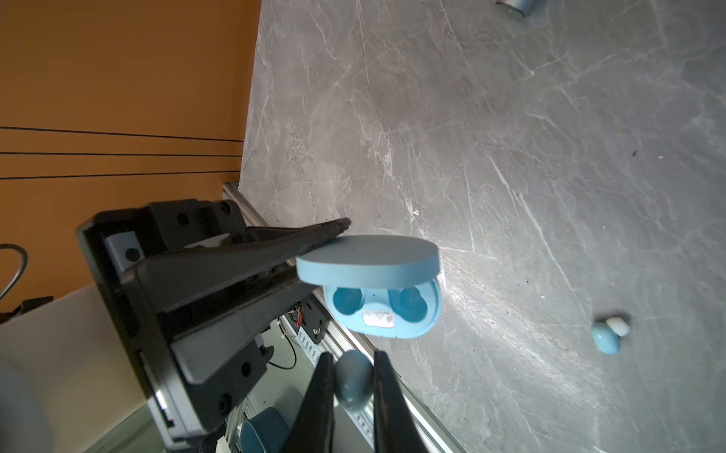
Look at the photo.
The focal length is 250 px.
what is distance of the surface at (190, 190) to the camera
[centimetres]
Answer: Maybe 56.9 cm.
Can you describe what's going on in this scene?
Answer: A dark gripper is holding an open light blue earbud case above a grey, marble-patterned surface, while a second pair of dark fingers at the bottom holds a small light blue piece. Another small blue and white piece lies on the surface to the right. An orange panel fills the upper left, with some equipment and a cable below it.
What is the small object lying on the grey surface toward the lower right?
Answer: It looks like a light blue earbud with a whitish tip.
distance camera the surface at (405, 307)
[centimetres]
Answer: Approximately 12.1 cm.
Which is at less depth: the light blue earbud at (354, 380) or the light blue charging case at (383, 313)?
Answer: Going with the light blue earbud.
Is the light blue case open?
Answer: Yes, its lid is up and the two hollows inside can be seen.
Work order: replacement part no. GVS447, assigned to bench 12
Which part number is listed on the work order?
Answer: GVS447
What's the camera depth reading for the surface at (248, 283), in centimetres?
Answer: 11.1 cm or so.
